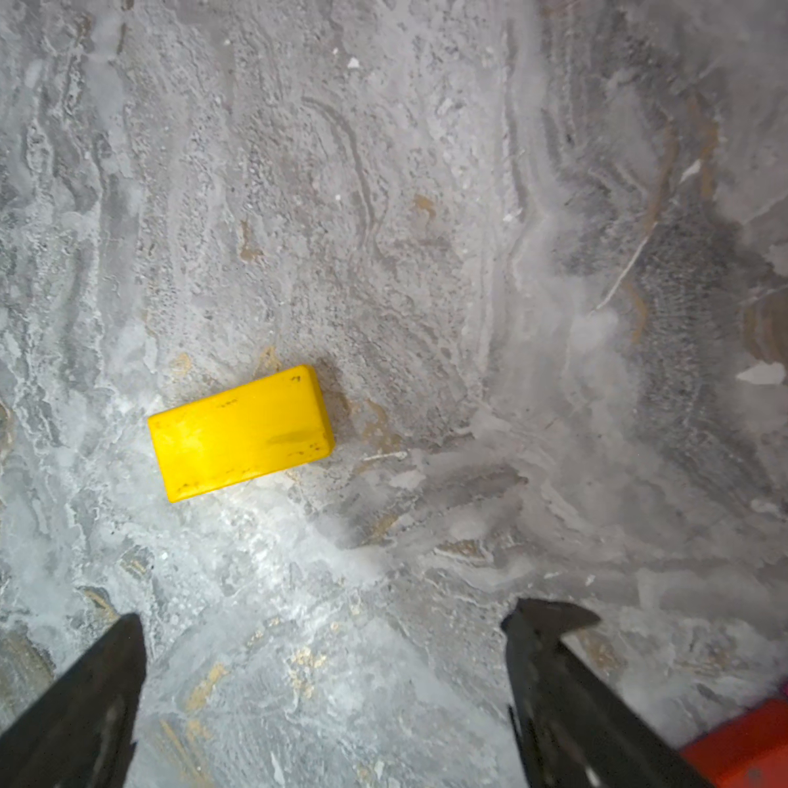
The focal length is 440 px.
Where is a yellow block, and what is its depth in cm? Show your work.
Position in the image: (251, 431)
Edges: (157, 457), (324, 407)
Size in pixels = √((324 − 157)² + (457 − 407)²) = 174 px
Physical size ≈ 6.1 cm
Depth = focal length × physical size / size in pixels = 440 × 6.1 / 174 = 15.4 cm
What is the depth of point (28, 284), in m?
0.17
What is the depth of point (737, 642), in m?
0.14
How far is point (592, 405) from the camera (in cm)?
14.4
